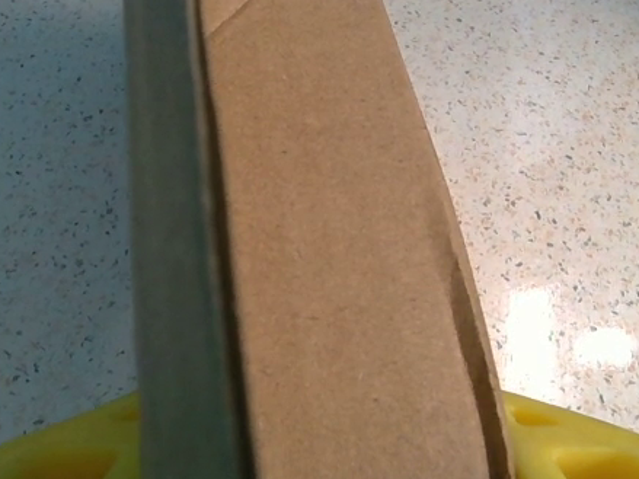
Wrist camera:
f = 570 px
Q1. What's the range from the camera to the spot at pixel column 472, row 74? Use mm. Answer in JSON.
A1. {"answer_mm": 343}

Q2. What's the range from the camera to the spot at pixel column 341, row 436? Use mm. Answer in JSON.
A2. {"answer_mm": 64}

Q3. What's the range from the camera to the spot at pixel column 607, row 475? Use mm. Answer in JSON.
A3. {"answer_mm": 70}

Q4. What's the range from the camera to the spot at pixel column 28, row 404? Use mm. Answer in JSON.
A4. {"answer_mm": 230}

